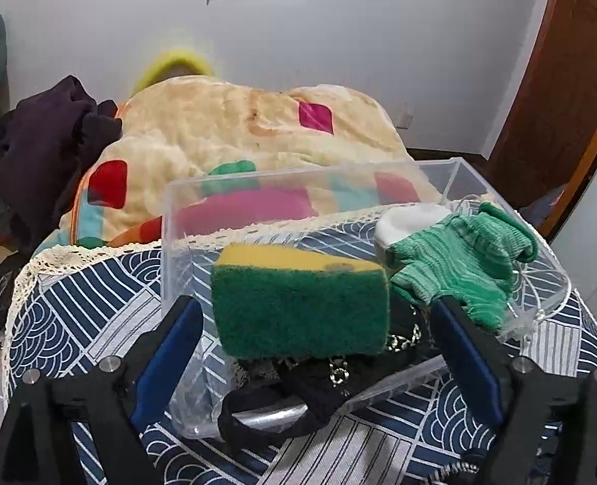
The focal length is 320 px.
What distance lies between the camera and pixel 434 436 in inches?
6.50

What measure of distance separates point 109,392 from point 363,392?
0.313ft

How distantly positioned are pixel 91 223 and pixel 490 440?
22.26 inches

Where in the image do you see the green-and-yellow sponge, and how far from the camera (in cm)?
(301, 298), 10.4 cm

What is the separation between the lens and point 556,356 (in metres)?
0.200

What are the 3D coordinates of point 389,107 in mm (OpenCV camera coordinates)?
(517, -769, 1634)

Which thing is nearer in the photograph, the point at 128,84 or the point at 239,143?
the point at 239,143

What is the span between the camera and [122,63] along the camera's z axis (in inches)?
41.88

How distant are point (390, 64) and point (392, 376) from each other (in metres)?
1.707

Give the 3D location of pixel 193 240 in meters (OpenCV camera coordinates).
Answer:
(-0.086, 0.000, 0.247)

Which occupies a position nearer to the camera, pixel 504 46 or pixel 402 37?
pixel 402 37

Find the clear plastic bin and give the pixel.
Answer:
(445, 175)

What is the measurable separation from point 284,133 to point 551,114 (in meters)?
1.940

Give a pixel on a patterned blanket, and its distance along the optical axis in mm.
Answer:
(240, 130), 594 mm

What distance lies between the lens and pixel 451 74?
5.102 feet

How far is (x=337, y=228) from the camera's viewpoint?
0.288 metres

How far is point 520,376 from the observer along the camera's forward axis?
0.062m

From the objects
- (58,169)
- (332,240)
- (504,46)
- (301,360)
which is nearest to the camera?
(301,360)

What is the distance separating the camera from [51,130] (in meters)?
0.405

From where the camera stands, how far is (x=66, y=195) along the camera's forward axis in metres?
0.449

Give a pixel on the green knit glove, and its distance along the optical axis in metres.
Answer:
(460, 262), 0.171 metres
